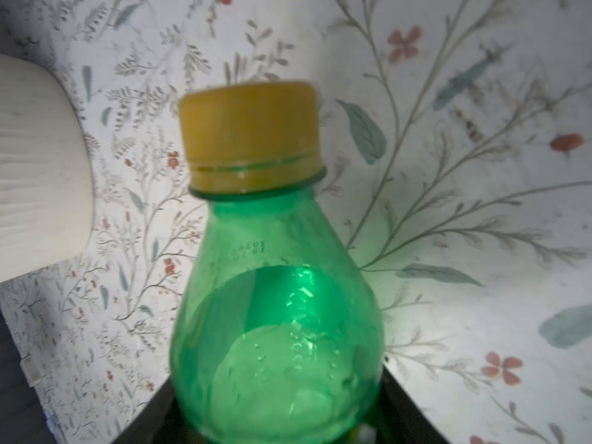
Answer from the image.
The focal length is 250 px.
The spot at 291,77 has a depth from the camera of 13.4 centimeters.
Comparing the spot at 69,305 with the spot at 516,339, the object at greater depth is the spot at 69,305.
The spot at 29,408 appears at a camera distance of 58.6 centimeters.
Out of the spot at 548,273 and the spot at 490,423, closest to the camera is the spot at 548,273.
